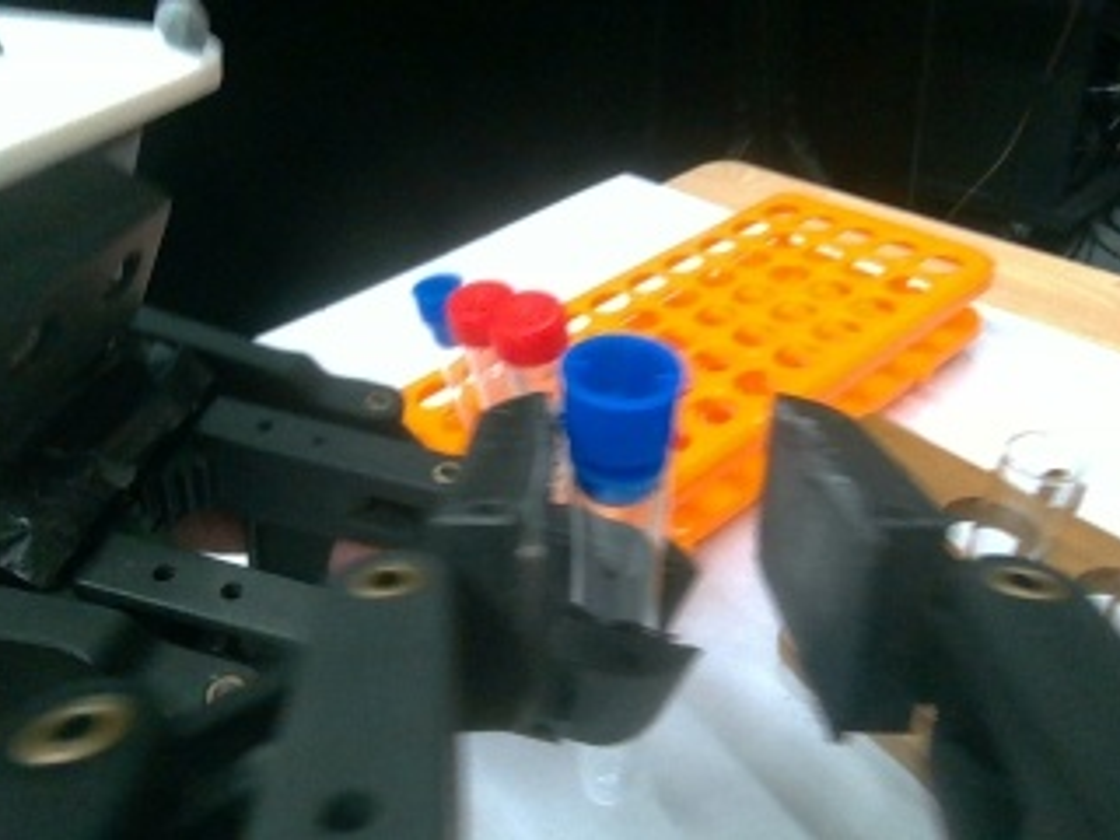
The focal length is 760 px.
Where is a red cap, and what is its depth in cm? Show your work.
Position in the image: (530, 327)
Edge pixels: (495, 329), (565, 329)
Size in pixels = 565 − 495 = 70 px
Real size ≈ 1.8 cm
Depth = focal length × real size / size in pixels = 760 × 1.8 / 70 = 19.5 cm
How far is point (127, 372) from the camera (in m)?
0.134
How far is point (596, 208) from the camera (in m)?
0.541
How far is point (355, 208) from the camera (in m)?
1.035
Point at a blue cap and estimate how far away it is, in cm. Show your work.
Position in the image: (624, 369)
Edge pixels: (623, 334), (623, 502)
Size in pixels = 502 − 334 = 168 px
Real size ≈ 2.2 cm
Depth = focal length × real size / size in pixels = 760 × 2.2 / 168 = 10.0 cm
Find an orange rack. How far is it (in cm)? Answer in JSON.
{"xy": [810, 302], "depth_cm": 31.8}
